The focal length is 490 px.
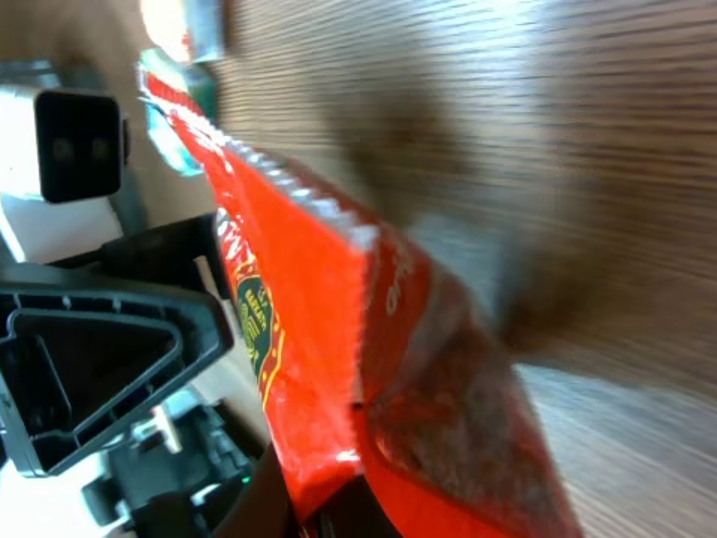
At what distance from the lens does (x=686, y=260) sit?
5.40 inches

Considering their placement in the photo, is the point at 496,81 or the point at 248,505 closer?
the point at 248,505

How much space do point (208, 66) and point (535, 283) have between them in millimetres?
239

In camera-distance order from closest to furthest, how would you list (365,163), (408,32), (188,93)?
(408,32), (365,163), (188,93)

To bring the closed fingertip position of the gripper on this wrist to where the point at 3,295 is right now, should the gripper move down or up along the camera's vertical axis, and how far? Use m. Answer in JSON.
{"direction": "up", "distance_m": 0.027}

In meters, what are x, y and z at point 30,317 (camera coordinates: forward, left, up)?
(0.131, 0.095, -0.014)

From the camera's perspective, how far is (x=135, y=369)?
0.470ft

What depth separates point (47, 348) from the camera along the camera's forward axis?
5.41 inches

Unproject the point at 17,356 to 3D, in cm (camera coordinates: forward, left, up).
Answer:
(13.5, 10.2, -2.6)

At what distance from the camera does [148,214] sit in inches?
21.41

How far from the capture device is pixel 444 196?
0.193 meters

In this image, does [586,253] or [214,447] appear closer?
[586,253]

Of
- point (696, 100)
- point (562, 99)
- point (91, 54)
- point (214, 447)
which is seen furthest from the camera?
point (214, 447)

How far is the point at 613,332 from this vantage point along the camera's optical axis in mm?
161

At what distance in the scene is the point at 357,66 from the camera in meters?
0.200

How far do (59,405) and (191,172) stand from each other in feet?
0.757

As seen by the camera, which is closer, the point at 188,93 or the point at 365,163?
the point at 365,163

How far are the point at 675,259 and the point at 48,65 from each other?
594mm

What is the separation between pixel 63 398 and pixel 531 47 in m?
0.175

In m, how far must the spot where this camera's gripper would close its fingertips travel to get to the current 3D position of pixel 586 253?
0.109

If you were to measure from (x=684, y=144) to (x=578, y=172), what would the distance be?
0.027 meters

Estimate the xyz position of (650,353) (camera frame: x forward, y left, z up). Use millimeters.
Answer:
(155, -87, -25)

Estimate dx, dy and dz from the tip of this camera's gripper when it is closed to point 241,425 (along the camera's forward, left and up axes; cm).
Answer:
(49.1, 13.5, -15.8)

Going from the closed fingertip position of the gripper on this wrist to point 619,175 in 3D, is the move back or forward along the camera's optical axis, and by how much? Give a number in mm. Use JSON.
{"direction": "forward", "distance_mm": 47}

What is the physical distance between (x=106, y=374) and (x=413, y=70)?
14.9 cm

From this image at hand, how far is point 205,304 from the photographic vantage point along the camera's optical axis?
0.407 ft

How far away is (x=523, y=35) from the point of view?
145 millimetres
